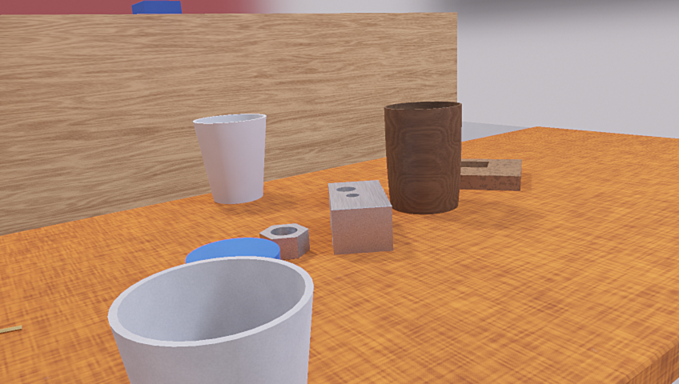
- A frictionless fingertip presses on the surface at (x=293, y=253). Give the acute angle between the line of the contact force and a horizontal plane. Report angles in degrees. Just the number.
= 0
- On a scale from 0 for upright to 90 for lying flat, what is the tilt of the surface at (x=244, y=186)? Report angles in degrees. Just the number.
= 8
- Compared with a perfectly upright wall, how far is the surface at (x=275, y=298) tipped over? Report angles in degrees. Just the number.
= 8
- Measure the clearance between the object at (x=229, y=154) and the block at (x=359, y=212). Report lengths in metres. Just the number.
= 0.135
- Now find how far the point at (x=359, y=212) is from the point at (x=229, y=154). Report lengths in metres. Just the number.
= 0.234
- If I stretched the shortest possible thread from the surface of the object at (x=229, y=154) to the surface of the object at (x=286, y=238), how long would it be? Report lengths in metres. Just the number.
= 0.166
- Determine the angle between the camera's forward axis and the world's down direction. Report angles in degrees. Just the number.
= 75
